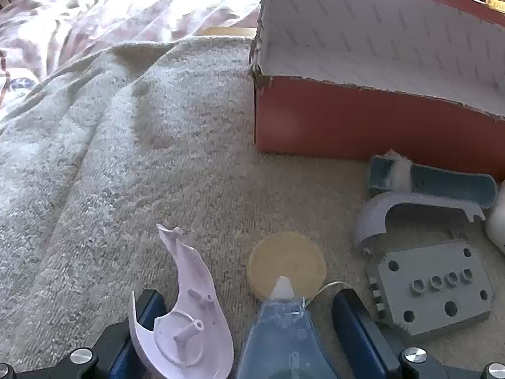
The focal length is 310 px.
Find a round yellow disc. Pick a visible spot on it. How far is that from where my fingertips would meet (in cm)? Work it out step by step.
Where the fingertips would meet: pixel (250, 295), depth ≈ 13.1 cm
Round yellow disc: pixel (288, 264), depth ≈ 11.6 cm
Ahead = object depth - fingertip depth = 11.6 - 13.1 = -1.5 cm
Right of the fingertips ≈ 1.5 cm
Down from the fingertips ≈ -1.6 cm
Straight-line distance = √(ahead² + right² + down²) = √((-1.5)² + 1.5² + (-1.6)²) = 2.7 cm
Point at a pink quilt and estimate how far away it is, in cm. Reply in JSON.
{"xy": [50, 19], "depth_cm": 38.5}
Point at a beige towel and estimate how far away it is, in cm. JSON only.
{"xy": [100, 179], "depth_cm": 15.0}
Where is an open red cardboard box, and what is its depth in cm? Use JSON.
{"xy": [400, 129], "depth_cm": 14.1}
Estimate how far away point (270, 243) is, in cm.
12.2
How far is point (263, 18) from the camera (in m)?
0.183
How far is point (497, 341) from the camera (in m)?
0.099
